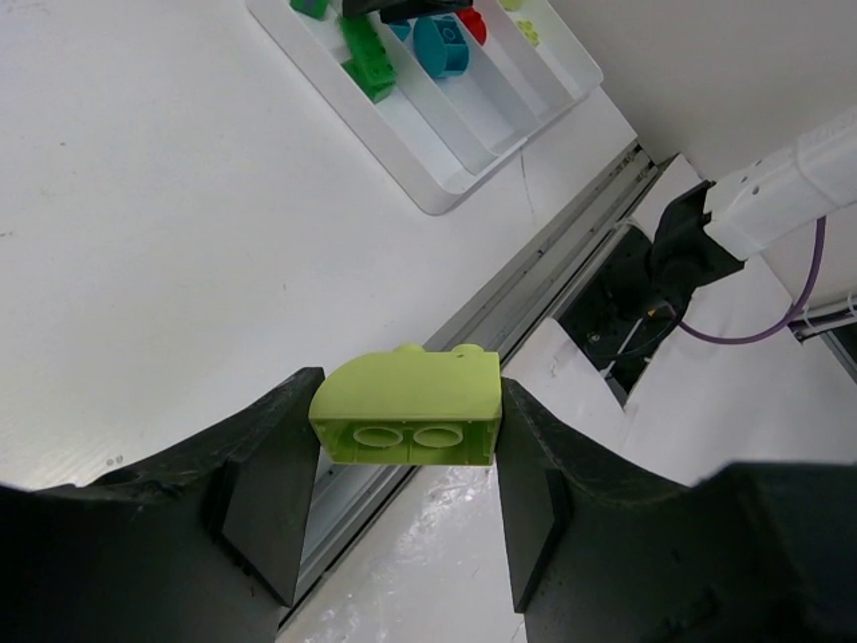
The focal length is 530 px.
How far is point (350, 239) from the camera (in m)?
0.45
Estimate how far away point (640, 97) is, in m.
0.73
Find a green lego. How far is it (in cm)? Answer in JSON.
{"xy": [409, 405], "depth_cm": 12.8}
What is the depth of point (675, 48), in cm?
66.9
